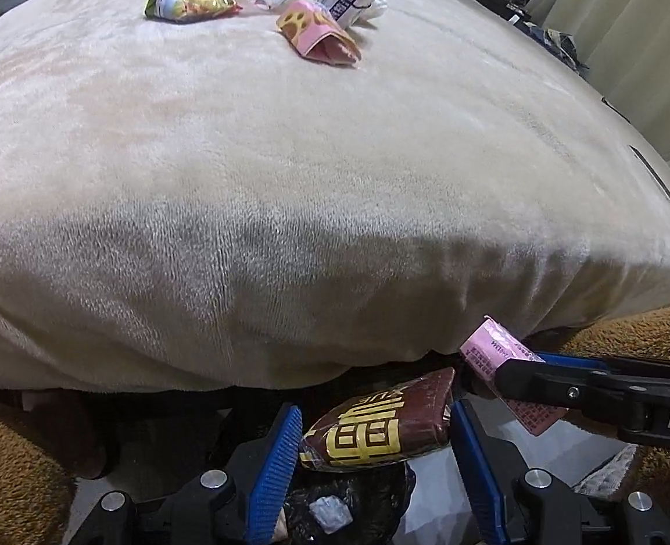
Give the depth of the pink wrapper at (318, 31) relative to the camera.
[A] 0.398 m
[B] 0.182 m
B

Estimate how far from the lens the spot at pixel (436, 188) is.
[A] 0.113 m
[B] 0.074 m
[C] 0.049 m
[D] 0.173 m
D

closer one? the black-lined trash bin at (330, 540) / the cream blanket at (260, 166)
[A] the black-lined trash bin
[B] the cream blanket
B

Any idea how far the brown snack wrapper at (382, 429) is from the pink wrapper at (318, 31)?
[A] 0.111 m
[B] 0.213 m
B

Depth order question: does the spot at pixel (516, 329) come after the brown snack wrapper at (382, 429) going away from the camera?
[A] No
[B] Yes
B

Report the depth value at the spot at pixel (87, 239).
[A] 0.112 m
[B] 0.073 m
[C] 0.048 m
[D] 0.171 m
A

